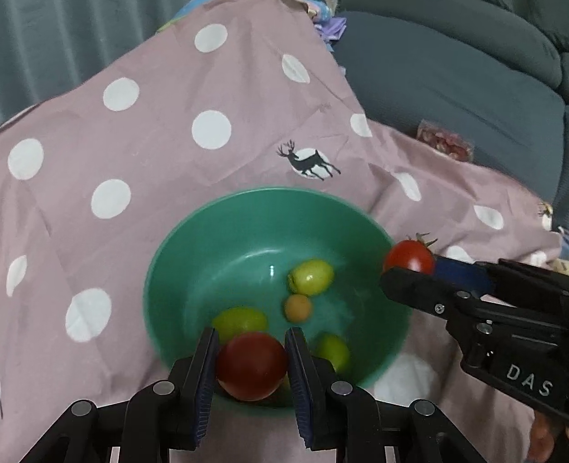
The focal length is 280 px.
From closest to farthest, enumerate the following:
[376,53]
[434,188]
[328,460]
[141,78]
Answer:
[328,460] < [141,78] < [434,188] < [376,53]

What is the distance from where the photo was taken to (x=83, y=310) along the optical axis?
0.808ft

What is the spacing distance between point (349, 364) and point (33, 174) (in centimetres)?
50.3

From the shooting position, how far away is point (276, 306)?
0.262 meters

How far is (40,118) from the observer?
0.308m

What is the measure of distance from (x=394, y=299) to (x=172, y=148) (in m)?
0.411

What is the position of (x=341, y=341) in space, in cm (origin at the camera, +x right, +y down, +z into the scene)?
(4.8, 8.8, 21.2)

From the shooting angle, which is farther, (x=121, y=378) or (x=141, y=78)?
(x=141, y=78)

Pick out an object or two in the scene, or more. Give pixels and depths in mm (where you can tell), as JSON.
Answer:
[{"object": "green bowl", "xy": [182, 266], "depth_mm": 239}, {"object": "pink cloth", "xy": [119, 170], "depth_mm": 384}, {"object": "grey sofa", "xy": [458, 71]}, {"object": "dark red tomato", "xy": [250, 368], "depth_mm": 93}]

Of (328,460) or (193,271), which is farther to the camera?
(193,271)

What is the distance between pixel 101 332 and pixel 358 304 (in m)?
0.264

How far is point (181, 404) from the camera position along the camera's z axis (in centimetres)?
6.5

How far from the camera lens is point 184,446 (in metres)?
0.056

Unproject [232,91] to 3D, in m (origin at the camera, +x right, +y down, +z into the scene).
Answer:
(-0.083, -0.247, 0.440)

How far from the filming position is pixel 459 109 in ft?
1.552

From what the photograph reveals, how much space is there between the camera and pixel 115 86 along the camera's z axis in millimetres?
380

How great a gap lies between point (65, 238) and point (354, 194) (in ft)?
1.442

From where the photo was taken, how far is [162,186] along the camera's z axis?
0.399m
